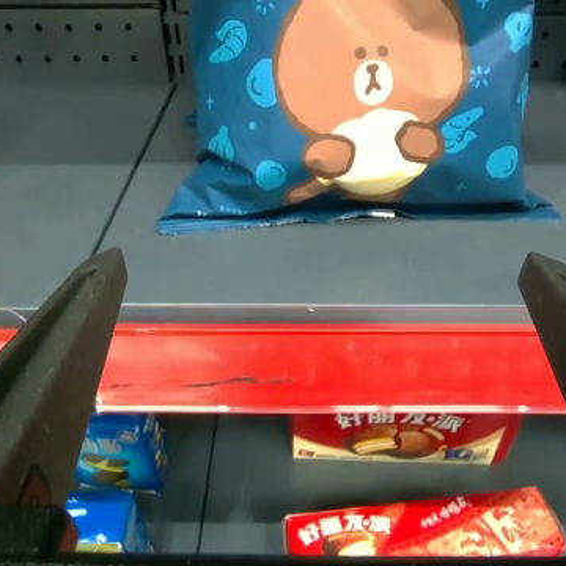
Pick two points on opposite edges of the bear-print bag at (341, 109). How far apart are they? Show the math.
True size ≈ 17.2 cm
Opposite edges: (197, 116), (525, 102)
Size in pixels = √((525 − 197)² + (116 − 102)²) = 328 px
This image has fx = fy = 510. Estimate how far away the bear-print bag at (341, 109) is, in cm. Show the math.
Depth = focal length × true size / size in pixels = 510 × 17.2 / 328 = 26.7 cm
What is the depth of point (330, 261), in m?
0.259
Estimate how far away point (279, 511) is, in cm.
58.8
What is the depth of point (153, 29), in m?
0.438
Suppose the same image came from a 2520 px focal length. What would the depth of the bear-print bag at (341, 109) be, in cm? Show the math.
Depth = focal length × true size / size in pixels = 2520 × 17.2 / 328 = 132.1 cm
